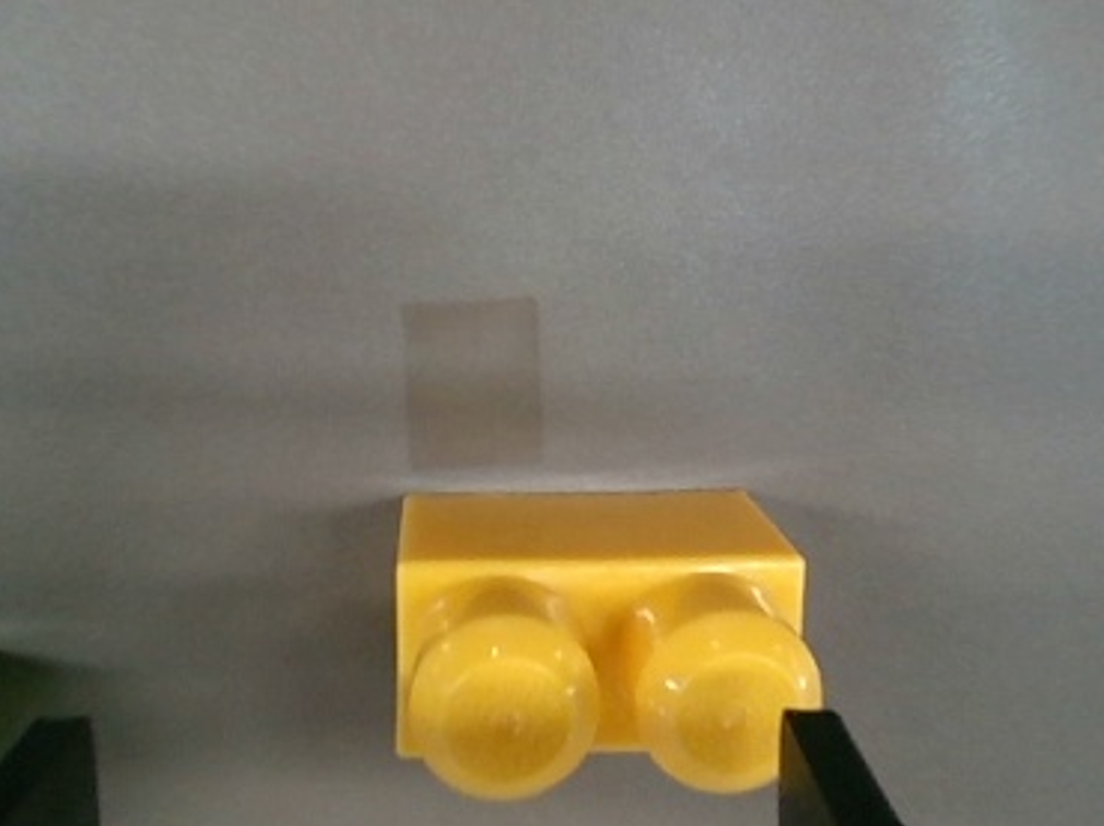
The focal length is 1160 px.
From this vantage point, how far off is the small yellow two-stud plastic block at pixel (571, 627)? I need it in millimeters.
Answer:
169 millimeters.
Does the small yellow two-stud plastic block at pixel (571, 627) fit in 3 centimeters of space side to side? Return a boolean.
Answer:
False
